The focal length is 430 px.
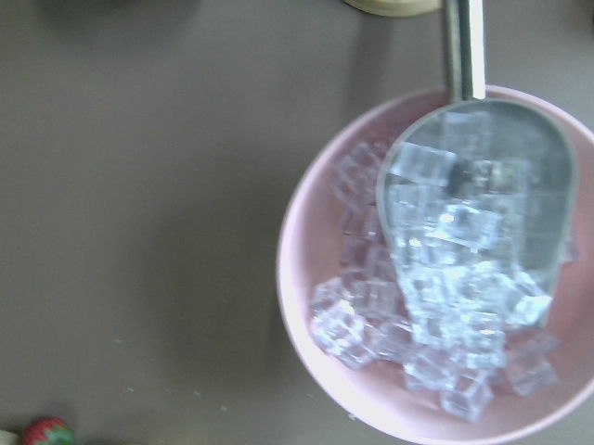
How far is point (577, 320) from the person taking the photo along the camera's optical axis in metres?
0.235

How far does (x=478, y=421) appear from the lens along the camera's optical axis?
0.224 metres

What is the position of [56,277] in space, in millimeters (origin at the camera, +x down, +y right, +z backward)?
(44, -189, -335)

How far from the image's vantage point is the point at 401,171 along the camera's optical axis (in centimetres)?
22.3

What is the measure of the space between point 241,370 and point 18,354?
0.176m

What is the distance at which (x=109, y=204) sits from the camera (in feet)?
1.099

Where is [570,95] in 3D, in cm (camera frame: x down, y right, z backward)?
(-9.7, 21.0, -33.0)

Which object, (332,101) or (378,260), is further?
(332,101)

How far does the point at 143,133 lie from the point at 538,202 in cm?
27.6

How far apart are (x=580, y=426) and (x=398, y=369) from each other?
19.0 centimetres

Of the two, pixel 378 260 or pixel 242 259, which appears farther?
pixel 242 259

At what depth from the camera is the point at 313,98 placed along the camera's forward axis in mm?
333

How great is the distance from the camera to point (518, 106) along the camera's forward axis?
21.0 centimetres

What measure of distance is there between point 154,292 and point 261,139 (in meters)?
0.145

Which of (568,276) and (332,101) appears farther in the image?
(332,101)

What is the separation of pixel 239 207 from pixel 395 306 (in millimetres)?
144

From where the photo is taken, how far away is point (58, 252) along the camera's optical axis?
335 millimetres

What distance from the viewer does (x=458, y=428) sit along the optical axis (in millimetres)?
223

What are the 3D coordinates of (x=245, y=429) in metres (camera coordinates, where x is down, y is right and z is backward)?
(0.162, -0.041, -0.333)

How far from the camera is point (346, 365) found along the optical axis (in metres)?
0.254

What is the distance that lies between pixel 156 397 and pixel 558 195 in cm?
30.8
